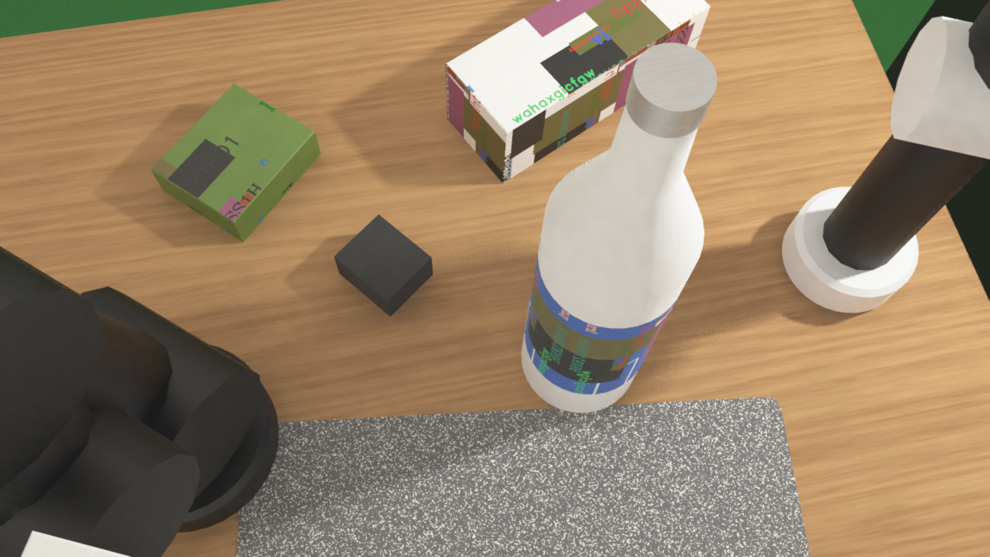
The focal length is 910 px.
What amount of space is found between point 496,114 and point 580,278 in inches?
8.52

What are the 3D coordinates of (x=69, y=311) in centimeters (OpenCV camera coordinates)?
(-14.3, 1.1, 30.5)

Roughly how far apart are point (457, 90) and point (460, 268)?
0.400 feet

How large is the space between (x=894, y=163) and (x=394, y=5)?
0.40 meters

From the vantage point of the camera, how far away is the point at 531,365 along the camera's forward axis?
56.0cm

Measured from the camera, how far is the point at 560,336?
1.575ft

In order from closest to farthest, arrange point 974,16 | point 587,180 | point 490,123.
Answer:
1. point 587,180
2. point 490,123
3. point 974,16

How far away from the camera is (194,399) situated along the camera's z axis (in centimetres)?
43.8

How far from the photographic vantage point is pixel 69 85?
675 mm

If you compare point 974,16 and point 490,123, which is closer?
point 490,123

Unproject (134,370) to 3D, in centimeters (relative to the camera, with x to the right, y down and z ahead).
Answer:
(-16.1, 4.1, 40.6)

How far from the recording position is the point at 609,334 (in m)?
0.45

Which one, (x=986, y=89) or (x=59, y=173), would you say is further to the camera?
(x=59, y=173)

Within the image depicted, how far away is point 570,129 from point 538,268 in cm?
21.9

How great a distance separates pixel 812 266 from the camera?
59.5 cm

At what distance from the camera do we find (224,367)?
0.46 m

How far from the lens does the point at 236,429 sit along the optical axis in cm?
49.7
